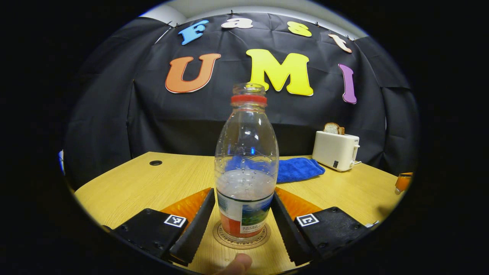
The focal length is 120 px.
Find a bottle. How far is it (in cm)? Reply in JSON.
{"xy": [246, 160], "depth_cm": 9.3}
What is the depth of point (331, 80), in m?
0.465
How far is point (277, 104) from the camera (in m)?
0.491
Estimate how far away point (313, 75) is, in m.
0.466
